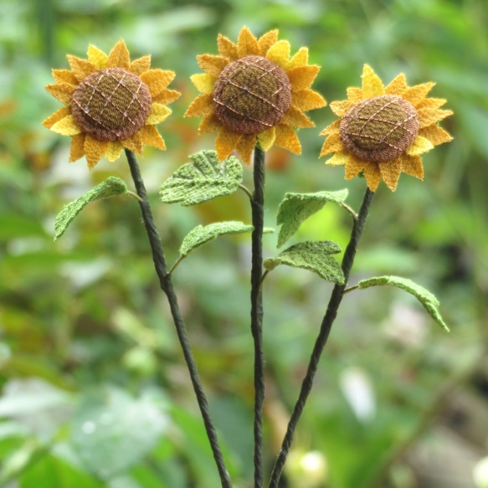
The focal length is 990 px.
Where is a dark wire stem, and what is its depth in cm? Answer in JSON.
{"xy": [322, 336], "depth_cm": 29.1}
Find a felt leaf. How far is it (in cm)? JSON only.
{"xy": [213, 233], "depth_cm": 27.4}
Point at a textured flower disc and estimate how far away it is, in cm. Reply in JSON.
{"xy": [252, 95], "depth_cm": 27.0}
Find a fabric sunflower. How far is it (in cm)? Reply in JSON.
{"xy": [254, 94], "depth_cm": 27.0}
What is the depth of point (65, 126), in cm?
27.4
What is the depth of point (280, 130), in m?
0.28
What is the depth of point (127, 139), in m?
0.28
